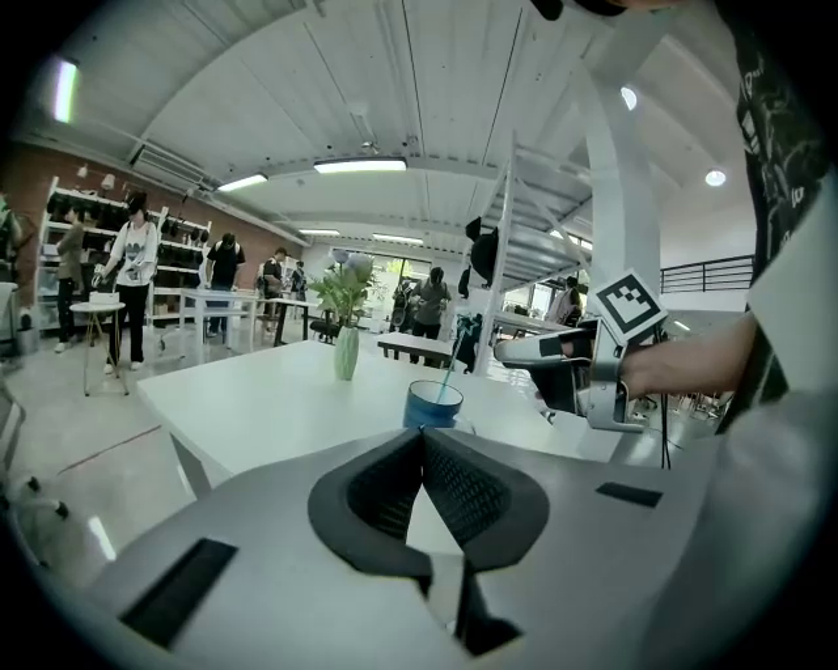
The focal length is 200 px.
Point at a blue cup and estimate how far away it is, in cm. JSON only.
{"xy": [432, 410], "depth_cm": 24.2}
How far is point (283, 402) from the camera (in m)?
0.32
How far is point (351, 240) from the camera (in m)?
5.01
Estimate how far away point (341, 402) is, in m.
0.38
